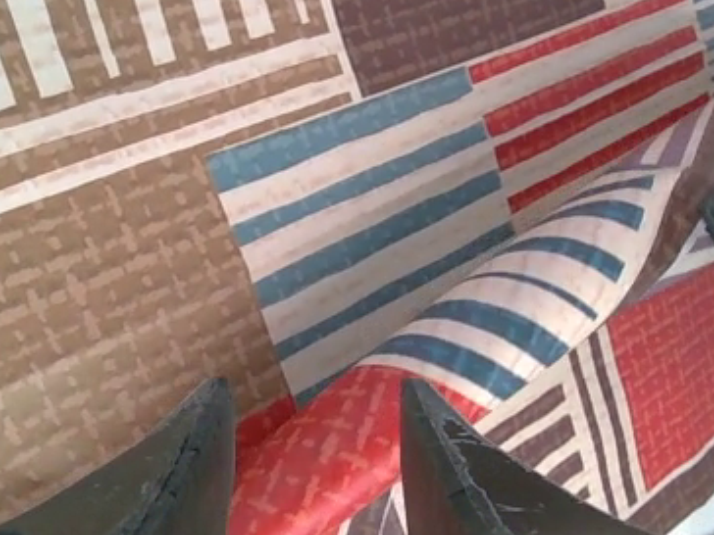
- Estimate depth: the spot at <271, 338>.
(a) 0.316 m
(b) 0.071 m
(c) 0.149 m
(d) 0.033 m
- a
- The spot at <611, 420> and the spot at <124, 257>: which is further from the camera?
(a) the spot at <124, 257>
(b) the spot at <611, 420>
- b
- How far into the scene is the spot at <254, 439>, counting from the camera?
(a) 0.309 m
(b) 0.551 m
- a
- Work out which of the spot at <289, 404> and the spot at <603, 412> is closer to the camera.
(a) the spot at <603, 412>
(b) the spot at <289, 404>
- b
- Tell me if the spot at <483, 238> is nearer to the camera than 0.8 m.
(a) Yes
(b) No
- a
